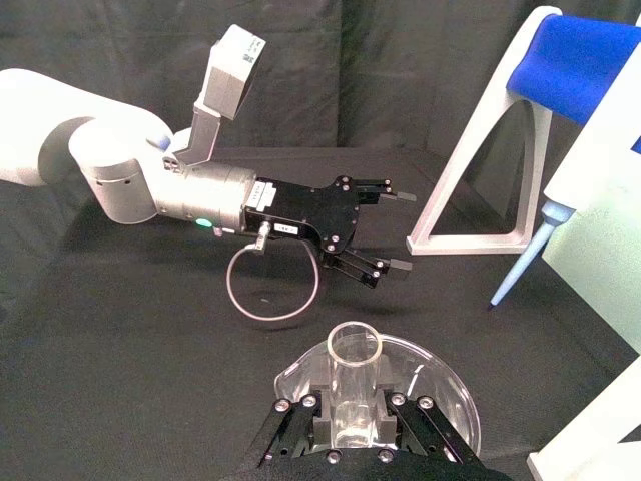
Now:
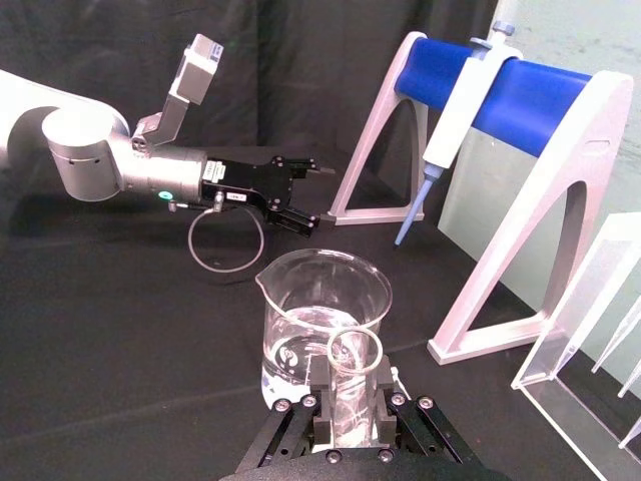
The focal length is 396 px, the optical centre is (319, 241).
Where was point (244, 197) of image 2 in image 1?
[296, 230]
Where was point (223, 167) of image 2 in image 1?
[274, 191]
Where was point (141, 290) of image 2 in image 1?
[174, 329]
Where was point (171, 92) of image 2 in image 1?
[197, 105]
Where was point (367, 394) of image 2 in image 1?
moved
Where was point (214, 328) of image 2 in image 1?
[246, 392]
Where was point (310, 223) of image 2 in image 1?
[376, 272]
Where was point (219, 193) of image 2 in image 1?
[265, 225]
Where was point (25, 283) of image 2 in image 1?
[61, 308]
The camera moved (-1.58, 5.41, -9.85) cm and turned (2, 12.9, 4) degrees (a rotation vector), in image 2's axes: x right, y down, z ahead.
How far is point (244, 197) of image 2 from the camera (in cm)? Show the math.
Same point in image 1: (296, 230)
Lens distortion: small
With the camera's turn undone = (296, 230) rotated by (-2, -12.9, -4) degrees = (204, 249)
Shift in y = 249 - 197 = 52 px
Pixels from centre = 249 - 241 = 8 px
Depth = (focal length * move down - pixels from centre * move ahead) / shift = (396 * 5.41 - 8 * (-9.85)) / 52 = (2142.36 - (-78.8)) / 52 = 2221.16 / 52 = 42.7 cm
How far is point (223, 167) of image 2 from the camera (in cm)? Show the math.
Same point in image 1: (274, 191)
Lens distortion: small
With the camera's turn undone = (274, 191) rotated by (-2, -12.9, -4) degrees = (177, 209)
Shift in x = 177 - 223 = -46 px
Pixels from centre = 177 - 319 = -142 px
Depth = (focal length * move right - pixels from centre * move ahead) / shift = (396 * (-1.58) - (-142) * (-9.85)) / (-46) = (-625.68 - 1398.7) / (-46) = -2024.38 / (-46) = 44.0 cm
